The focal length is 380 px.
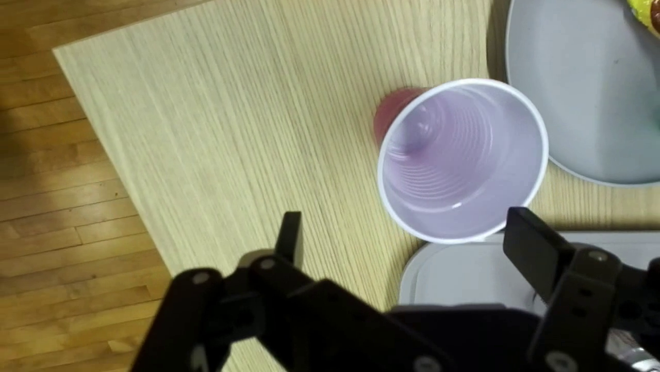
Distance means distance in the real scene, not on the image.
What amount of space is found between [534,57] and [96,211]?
4.059 feet

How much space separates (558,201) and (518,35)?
15.1cm

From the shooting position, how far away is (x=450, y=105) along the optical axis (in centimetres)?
28.0

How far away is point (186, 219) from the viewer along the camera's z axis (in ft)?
1.090

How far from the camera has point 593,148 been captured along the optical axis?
0.319 metres

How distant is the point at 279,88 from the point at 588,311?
0.255 m

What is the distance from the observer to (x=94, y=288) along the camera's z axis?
4.098 feet

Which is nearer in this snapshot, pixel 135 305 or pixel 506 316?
pixel 506 316

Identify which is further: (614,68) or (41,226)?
(41,226)

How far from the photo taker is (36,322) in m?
1.287

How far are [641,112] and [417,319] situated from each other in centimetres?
33.2

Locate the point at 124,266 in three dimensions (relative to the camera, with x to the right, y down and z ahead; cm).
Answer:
(-67.3, 25.8, 122.3)

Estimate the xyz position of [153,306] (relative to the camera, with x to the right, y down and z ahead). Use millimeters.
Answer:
(-608, 408, 1285)

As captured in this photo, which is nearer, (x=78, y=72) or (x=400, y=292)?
(x=78, y=72)

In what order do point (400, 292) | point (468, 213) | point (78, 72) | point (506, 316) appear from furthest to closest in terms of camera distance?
point (400, 292) > point (78, 72) > point (468, 213) > point (506, 316)

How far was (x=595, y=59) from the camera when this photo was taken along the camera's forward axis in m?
0.296

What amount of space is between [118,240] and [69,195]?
19.0cm

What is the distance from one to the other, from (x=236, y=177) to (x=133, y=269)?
1.105m

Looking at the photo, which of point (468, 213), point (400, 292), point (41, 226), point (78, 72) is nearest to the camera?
point (468, 213)

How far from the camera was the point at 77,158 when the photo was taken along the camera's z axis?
3.573 feet

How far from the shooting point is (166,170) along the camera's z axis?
31.6 cm

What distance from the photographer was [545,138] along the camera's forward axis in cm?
18.8

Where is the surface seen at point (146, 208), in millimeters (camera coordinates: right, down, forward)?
(-161, 20, 327)
